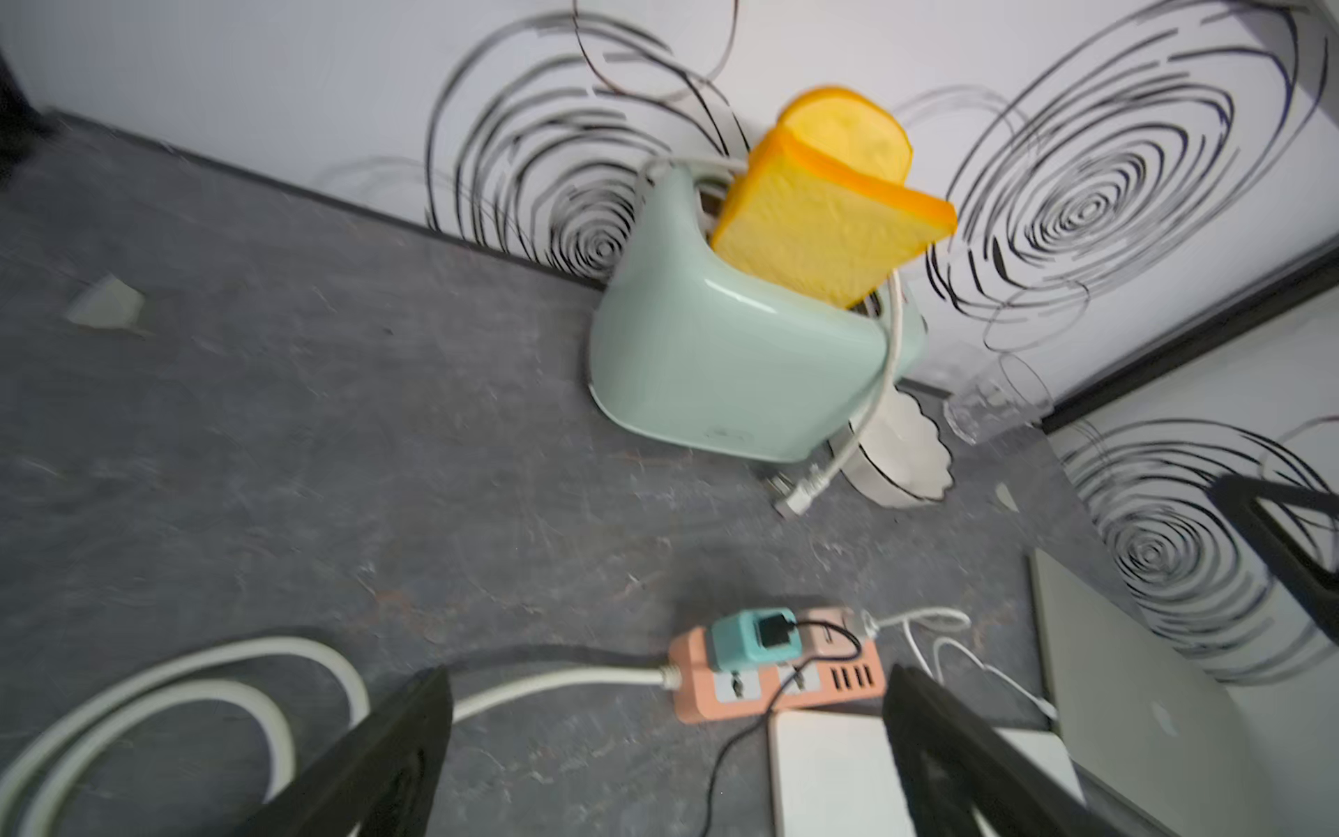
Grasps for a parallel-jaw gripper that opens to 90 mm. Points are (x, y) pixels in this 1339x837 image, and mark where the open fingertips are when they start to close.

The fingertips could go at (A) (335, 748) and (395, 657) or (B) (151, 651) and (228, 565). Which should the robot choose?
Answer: A

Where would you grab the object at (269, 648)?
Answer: [[288, 686], [332, 622]]

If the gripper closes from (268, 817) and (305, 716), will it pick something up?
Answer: No

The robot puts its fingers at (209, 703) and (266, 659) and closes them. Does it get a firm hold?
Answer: No

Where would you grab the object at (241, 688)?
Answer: [[229, 743], [300, 681]]

